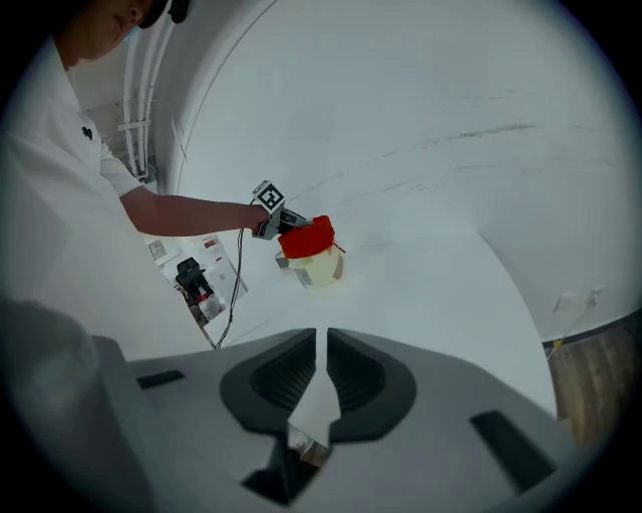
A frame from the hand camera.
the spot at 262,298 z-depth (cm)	54.5
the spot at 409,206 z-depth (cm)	45.5
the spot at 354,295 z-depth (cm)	36.5
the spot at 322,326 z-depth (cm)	31.0
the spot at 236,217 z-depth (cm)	36.5
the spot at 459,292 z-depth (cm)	22.8
